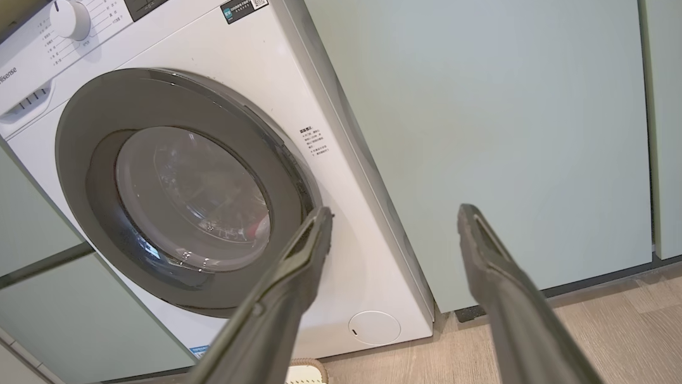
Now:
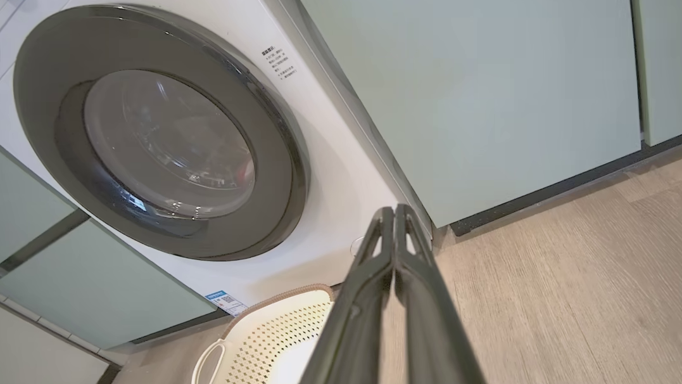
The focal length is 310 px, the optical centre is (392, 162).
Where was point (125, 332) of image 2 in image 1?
[98, 371]
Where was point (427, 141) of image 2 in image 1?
[442, 227]
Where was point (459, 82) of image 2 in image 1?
[479, 177]
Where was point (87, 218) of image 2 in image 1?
[92, 251]
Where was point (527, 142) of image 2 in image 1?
[540, 240]
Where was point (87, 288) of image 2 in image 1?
[72, 319]
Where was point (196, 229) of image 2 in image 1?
[201, 281]
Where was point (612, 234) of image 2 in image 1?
[621, 346]
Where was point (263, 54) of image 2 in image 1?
[301, 132]
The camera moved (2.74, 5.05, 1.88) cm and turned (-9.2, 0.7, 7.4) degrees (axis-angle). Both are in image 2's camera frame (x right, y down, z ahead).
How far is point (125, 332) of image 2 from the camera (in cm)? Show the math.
In image 1: (98, 371)
Lens distortion: too large to triangulate
Estimated depth ~ 90.4 cm
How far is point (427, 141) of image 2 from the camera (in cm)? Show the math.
In image 1: (442, 227)
Lens distortion: small
Corrected for the turn = (442, 227) rotated by (9.2, -0.7, -7.4) degrees = (442, 170)
Parallax in y = 170 - 141 = 29 px
Pixels from centre = 170 - 162 = 8 px
Depth = (focal length * move down - pixels from centre * move ahead) / parallax = (310 * 5.05 - 8 * 1.88) / 29 = (1565.5 - 15.04) / 29 = 1550.46 / 29 = 53.5 cm
